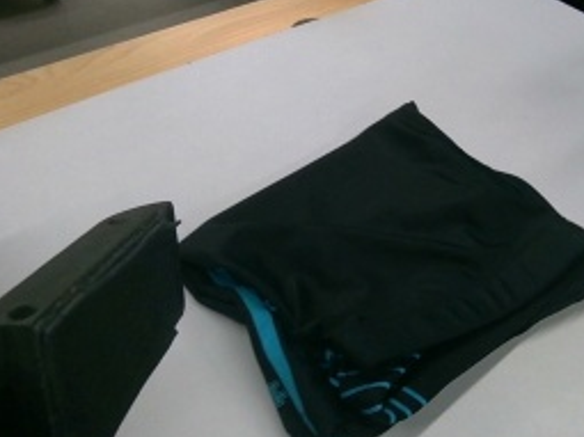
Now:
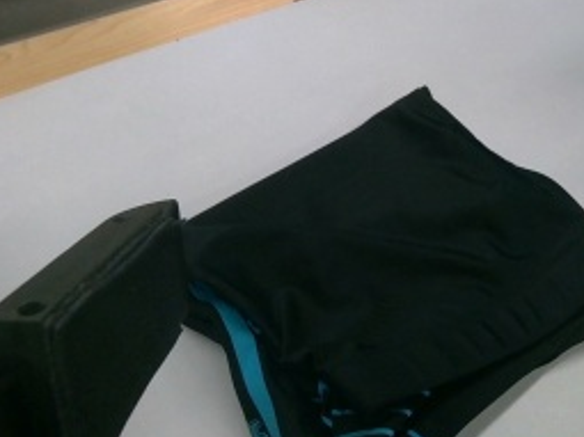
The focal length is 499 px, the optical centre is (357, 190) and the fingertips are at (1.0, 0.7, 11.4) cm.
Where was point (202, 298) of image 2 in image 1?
[224, 284]
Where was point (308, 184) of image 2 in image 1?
[311, 187]
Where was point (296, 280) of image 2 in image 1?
[304, 267]
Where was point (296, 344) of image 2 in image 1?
[307, 318]
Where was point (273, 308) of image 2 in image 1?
[286, 290]
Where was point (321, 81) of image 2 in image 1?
[320, 98]
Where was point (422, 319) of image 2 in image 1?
[412, 296]
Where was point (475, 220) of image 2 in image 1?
[457, 215]
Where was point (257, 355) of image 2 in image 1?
[274, 328]
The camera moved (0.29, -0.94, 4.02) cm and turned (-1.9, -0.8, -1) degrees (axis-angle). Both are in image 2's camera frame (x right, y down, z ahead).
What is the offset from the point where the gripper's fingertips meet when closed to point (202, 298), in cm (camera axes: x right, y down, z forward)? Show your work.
Match in image 1: (224, 284)
Lens distortion: small
Corrected for the turn = (224, 284) rotated by (1.9, 0.8, 1) degrees = (231, 264)
Parallax in y = 264 - 298 = -34 px
Pixels from centre = 264 - 190 = 74 px
Depth = (focal length × move down - pixels from centre × move ahead) / parallax = (499 × (-0.94) - 74 × 4.02) / (-34) = (-469.06 - 297.48) / (-34) = -766.54 / (-34) = 22.5 cm
Right of the camera = (x - centre x) × depth / focal length = (202 - 357) × 22.5 / 499 = -7.0 cm
Down from the camera = (y - centre y) × depth / focal length = (298 - 190) × 22.5 / 499 = 4.9 cm
From the fingertips = (right, down, depth) - fingertips = (-7.0, 4.9, 22.5) - (1.0, 0.7, 11.4) = (-8.0, 4.2, 11.1) cm
Would the fingertips close on that exact spot? no
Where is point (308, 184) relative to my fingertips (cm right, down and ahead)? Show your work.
Match in image 1: (311, 187)
Lens distortion: small
Corrected for the turn = (311, 187) rotated by (1.9, 0.8, 1) degrees = (318, 170)
Parallax in y = 170 - 184 = -14 px
Pixels from centre = 170 - 190 = -20 px
Depth = (focal length × move down - pixels from centre × move ahead) / parallax = (499 × (-0.94) - (-20) × 4.02) / (-14) = (-469.06 - (-80.4)) / (-14) = -388.66 / (-14) = 27.8 cm
Right of the camera = (x - centre x) × depth / focal length = (308 - 357) × 27.8 / 499 = -2.7 cm
Down from the camera = (y - centre y) × depth / focal length = (184 - 190) × 27.8 / 499 = -0.3 cm
From the fingertips = (right, down, depth) - fingertips = (-2.7, -0.3, 27.8) - (1.0, 0.7, 11.4) = (-3.7, -1.0, 16.4) cm
Would the fingertips close on that exact spot? no
